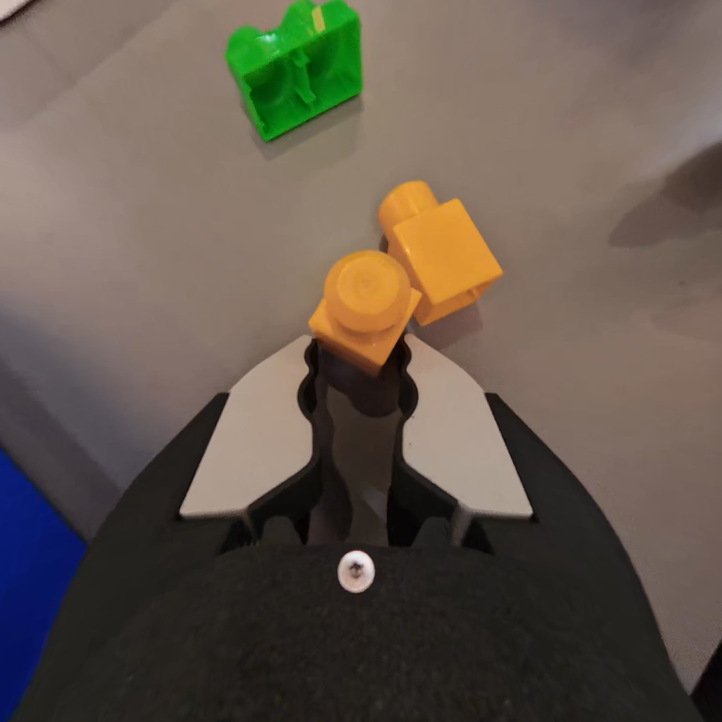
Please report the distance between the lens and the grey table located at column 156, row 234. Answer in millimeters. Approximately 160 mm.
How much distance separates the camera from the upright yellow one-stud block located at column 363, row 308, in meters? Approximately 0.087 m.
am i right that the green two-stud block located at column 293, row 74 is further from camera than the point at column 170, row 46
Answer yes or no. No.
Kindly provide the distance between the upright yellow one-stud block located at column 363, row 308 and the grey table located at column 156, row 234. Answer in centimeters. Approximately 14.0 cm.
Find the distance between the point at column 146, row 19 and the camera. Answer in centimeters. Approximately 18.4 cm.
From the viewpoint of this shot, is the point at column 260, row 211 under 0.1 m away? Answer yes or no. No.
